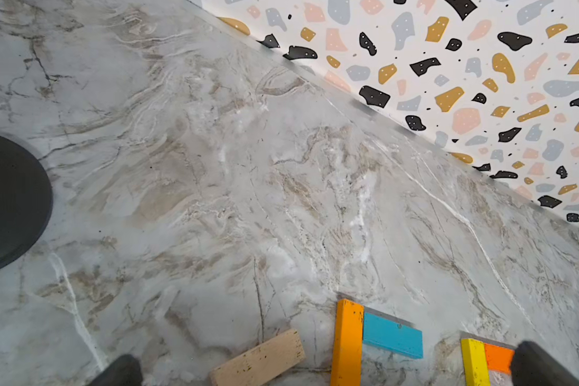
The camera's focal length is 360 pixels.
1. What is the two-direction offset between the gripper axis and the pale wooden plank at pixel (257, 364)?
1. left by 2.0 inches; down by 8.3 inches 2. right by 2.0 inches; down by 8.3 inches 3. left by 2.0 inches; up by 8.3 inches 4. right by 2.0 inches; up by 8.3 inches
1. left by 2.0 inches; down by 8.3 inches
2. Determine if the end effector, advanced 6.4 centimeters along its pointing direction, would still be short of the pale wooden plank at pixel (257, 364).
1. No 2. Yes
2. Yes
